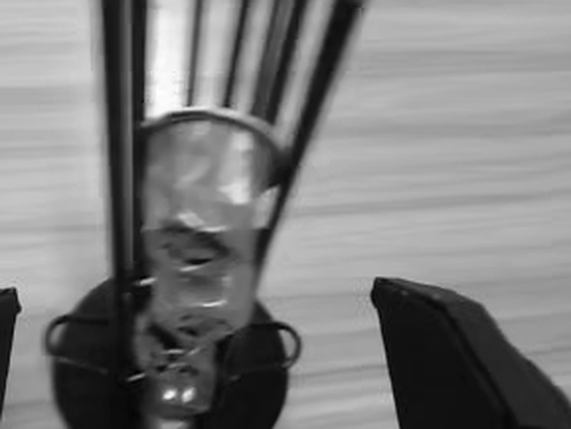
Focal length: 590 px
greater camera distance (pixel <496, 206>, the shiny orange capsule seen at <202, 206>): Pixel <496, 206>
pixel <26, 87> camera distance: 0.361 metres
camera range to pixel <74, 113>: 0.356 metres
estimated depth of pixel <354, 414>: 0.273 metres
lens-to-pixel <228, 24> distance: 0.442 metres
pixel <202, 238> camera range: 0.121 metres
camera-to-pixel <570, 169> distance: 0.416 metres
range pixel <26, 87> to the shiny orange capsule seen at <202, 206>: 0.292 metres
